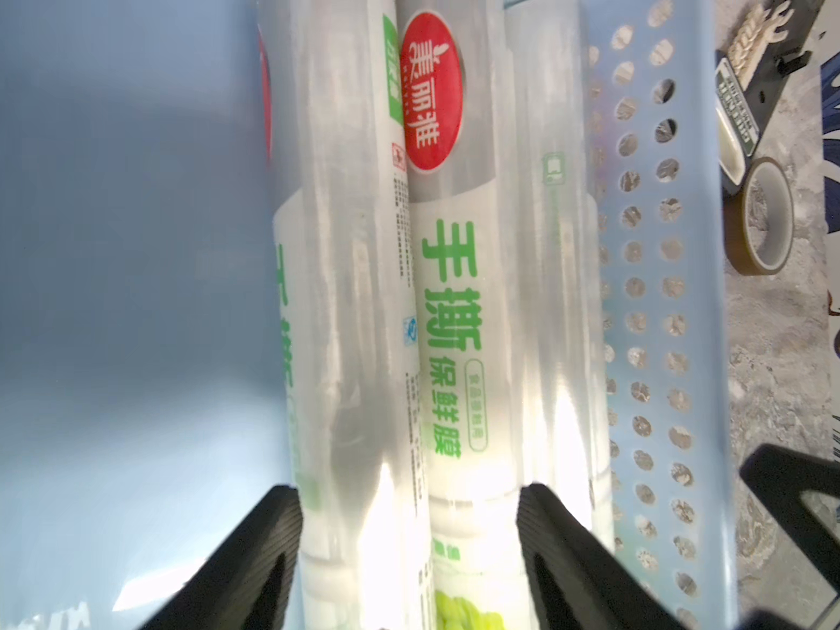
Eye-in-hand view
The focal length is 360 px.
Need to know: does aligning with the light blue basket located at 660,240 require a leftward move of the jaws? Return JSON.
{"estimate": false}
If I want the jaws centered on the light blue basket located at 660,240 vertically in the wrist view, how far up or down do I go, in cm? Return JSON. Count up as positive.
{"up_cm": 4.5}
What's the approach-axis offset to the light blue basket located at 660,240 from the fingertips, in cm? Return JSON.
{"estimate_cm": 7.4}
